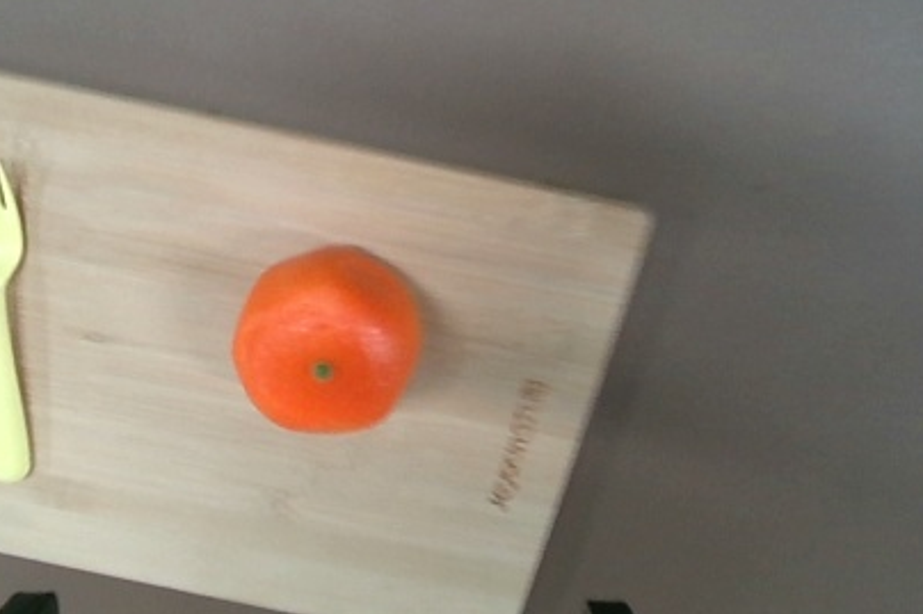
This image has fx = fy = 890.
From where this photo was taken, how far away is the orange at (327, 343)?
Roughly 33.2 cm
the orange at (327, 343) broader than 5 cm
Yes
